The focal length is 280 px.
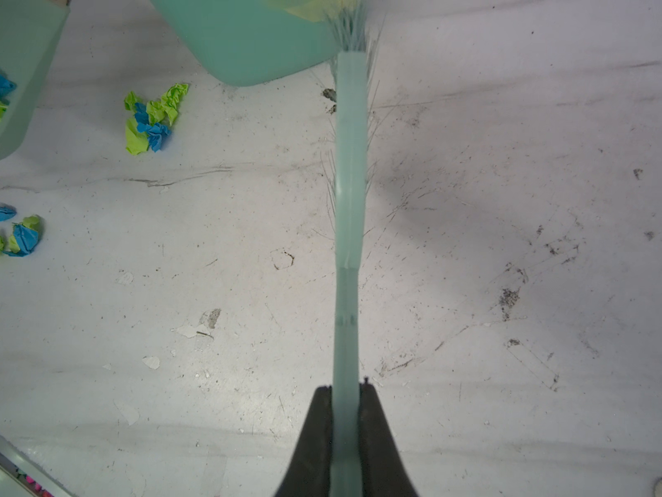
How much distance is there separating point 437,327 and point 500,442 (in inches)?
3.92

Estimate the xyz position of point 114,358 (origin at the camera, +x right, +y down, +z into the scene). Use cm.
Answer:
(-21.1, 10.0, 28.6)

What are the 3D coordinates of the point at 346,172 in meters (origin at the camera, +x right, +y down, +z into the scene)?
(0.005, -0.023, 0.087)

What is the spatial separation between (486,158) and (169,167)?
33.3 cm

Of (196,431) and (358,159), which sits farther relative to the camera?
(196,431)

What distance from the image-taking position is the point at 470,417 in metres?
0.24

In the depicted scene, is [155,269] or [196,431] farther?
[155,269]

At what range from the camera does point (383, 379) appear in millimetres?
253

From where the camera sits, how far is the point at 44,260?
31.1cm

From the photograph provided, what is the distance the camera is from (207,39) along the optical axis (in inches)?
9.59

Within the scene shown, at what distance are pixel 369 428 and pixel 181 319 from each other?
0.26m

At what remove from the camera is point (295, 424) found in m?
0.26

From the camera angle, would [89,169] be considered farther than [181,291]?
Yes

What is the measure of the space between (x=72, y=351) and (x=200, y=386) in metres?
0.14

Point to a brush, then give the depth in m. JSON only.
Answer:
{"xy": [350, 172], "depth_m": 0.087}

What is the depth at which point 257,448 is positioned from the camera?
0.26 meters

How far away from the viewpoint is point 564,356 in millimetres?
237

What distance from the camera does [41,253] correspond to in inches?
12.31
